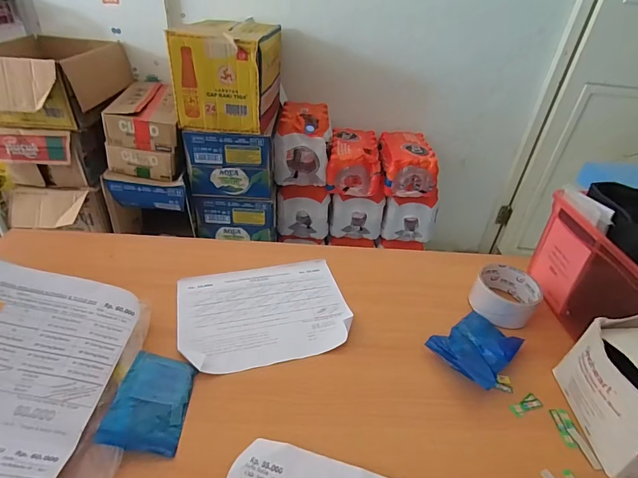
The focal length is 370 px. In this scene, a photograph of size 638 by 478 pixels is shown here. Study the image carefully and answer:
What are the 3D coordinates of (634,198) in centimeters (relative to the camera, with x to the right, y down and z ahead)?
(40.5, -5.2, 47.7)

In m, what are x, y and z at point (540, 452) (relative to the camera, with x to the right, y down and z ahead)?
(0.216, 0.208, 0.362)

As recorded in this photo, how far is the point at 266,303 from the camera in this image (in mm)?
497

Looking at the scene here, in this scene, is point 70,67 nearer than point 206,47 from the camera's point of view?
No

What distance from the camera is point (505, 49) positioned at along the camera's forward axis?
1.492m

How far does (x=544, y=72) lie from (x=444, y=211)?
0.696 meters

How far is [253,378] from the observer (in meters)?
0.405

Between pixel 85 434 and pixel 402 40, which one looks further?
pixel 402 40

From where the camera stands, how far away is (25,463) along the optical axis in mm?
294

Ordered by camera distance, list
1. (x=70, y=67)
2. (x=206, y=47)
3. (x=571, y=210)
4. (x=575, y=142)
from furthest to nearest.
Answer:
(x=575, y=142), (x=70, y=67), (x=206, y=47), (x=571, y=210)

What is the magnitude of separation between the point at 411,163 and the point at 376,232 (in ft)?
1.051

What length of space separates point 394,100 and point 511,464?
156.3 cm

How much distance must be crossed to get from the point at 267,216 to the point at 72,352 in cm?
97.0

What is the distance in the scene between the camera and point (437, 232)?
1.882 meters

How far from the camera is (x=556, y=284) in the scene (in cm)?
51.4

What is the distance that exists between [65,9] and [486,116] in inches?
67.11

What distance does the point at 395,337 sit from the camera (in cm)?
45.1

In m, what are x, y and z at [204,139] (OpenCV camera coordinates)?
(-0.367, -0.318, 1.190)

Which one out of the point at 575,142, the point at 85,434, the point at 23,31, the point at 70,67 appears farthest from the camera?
the point at 575,142

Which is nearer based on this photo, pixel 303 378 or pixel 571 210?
pixel 303 378

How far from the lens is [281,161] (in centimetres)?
133.4

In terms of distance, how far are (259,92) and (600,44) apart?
50.66 inches

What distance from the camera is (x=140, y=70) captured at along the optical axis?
1.452 m
